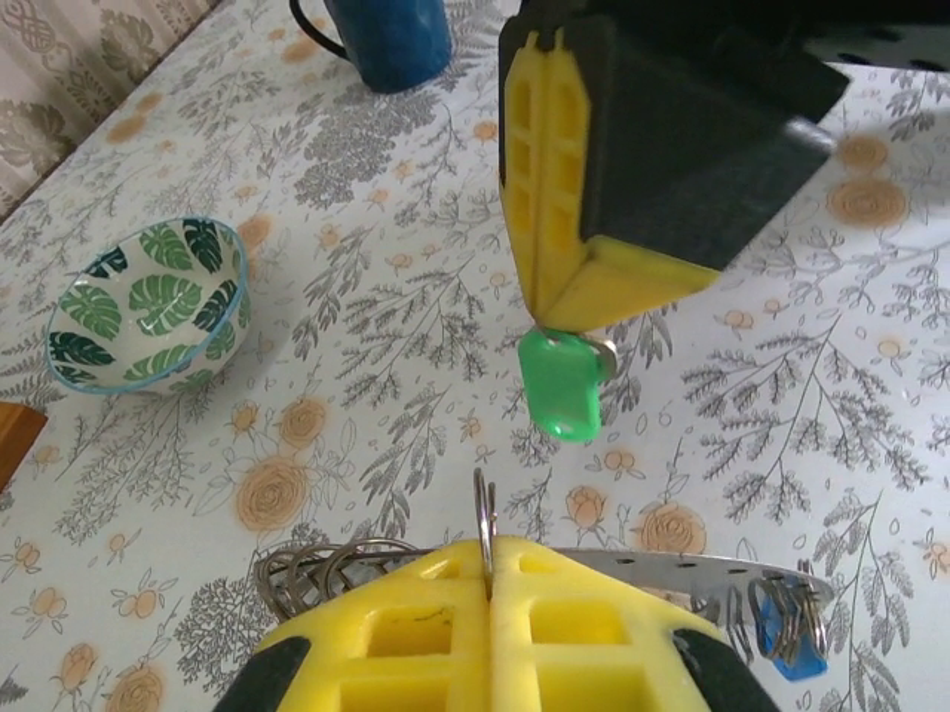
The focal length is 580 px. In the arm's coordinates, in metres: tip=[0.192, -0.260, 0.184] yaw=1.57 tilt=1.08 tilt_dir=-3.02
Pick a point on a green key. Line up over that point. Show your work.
Green key: pixel (566, 367)
Where the gripper would land: (585, 681)
Offset right in the picture ≈ 0.013 m (measured parallel to the ground, though from here the point appears left of the landing spot)
Offset up in the picture ≈ 0.056 m
Picture right, in the arm's axes = (cos(yaw), sin(yaw)) = (cos(1.57), sin(1.57)) = (0.001, 1.000)
Picture up, in the arm's axes = (-sin(yaw), cos(yaw)) = (-1.000, 0.001)
Move = offset right × picture right + offset up × picture up = 0.013 × (0.001, 1.000) + 0.056 × (-1.000, 0.001) = (-0.056, 0.013) m
New position = tip + move = (0.192, -0.260) + (-0.056, 0.013) = (0.136, -0.247) m
Length of the move = √((-0.056)² + 0.013²) = 0.057 m
Lined up before the move (within 0.02 m)? 0.057 ≥ 0.02, so no
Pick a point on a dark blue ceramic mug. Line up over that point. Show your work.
Dark blue ceramic mug: pixel (397, 40)
Where the gripper would land: (585, 681)
Offset right in the picture ≈ -0.090 m
Offset up in the picture ≈ 0.421 m
Picture right, in the arm's axes = (cos(yaw), sin(yaw)) = (cos(1.57), sin(1.57)) = (0.001, 1.000)
Picture up, in the arm's axes = (-sin(yaw), cos(yaw)) = (-1.000, 0.001)
Move = offset right × picture right + offset up × picture up = -0.090 × (0.001, 1.000) + 0.421 × (-1.000, 0.001) = (-0.421, -0.090) m
New position = tip + move = (0.192, -0.260) + (-0.421, -0.090) = (-0.229, -0.350) m
Length of the move = √((-0.421)² + (-0.090)²) = 0.431 m
Lined up before the move (within 0.02 m)? 0.431 ≥ 0.02, so no
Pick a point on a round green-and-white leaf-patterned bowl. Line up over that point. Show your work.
Round green-and-white leaf-patterned bowl: pixel (153, 318)
Where the gripper would land: (585, 681)
Offset right in the picture ≈ -0.250 m
Offset up in the picture ≈ 0.208 m
Picture right, in the arm's axes = (cos(yaw), sin(yaw)) = (cos(1.57), sin(1.57)) = (0.001, 1.000)
Picture up, in the arm's axes = (-sin(yaw), cos(yaw)) = (-1.000, 0.001)
Move = offset right × picture right + offset up × picture up = -0.250 × (0.001, 1.000) + 0.208 × (-1.000, 0.001) = (-0.208, -0.250) m
New position = tip + move = (0.192, -0.260) + (-0.208, -0.250) = (-0.016, -0.510) m
Length of the move = √((-0.208)² + (-0.250)²) = 0.325 m
Lined up before the move (within 0.02 m)? 0.325 ≥ 0.02, so no
